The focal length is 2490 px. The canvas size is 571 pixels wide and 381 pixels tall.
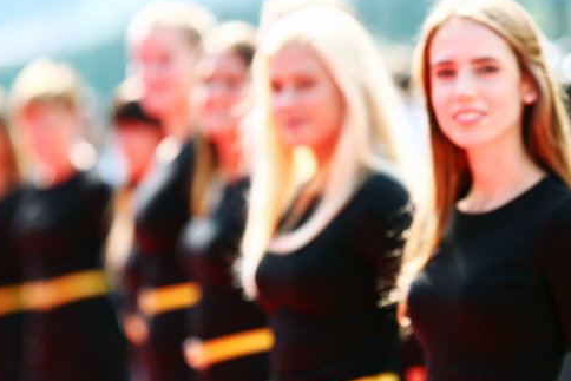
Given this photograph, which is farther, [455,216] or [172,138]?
[172,138]

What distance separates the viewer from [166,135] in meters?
11.4

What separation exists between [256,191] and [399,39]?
12.9 metres

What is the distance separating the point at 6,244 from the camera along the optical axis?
41.7 feet

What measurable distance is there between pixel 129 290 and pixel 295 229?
145 inches

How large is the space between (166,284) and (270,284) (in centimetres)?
279

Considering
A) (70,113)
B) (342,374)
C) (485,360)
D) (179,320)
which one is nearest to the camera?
(485,360)

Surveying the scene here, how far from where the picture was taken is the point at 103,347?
457 inches

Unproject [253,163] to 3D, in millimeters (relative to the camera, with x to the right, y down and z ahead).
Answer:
(-113, -94, 8664)

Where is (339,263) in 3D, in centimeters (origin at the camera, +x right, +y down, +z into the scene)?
(15, 21, 709)

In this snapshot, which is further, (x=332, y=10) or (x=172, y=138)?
(x=172, y=138)

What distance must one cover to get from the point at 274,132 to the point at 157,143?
13.4 ft

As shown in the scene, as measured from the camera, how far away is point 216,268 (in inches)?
344

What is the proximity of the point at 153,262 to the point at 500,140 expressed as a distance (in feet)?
13.7

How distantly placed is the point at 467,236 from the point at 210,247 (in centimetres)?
284

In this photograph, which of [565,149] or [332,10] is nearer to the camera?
[565,149]

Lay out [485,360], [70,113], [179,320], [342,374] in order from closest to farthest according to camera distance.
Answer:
[485,360] → [342,374] → [179,320] → [70,113]

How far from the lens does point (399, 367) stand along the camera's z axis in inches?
288

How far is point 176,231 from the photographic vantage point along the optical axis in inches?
392

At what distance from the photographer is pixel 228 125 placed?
9.39 m

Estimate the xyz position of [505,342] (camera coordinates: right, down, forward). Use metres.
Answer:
(0.50, 0.35, 5.70)

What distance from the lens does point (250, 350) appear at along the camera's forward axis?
873cm

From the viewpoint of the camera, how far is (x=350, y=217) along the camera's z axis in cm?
717
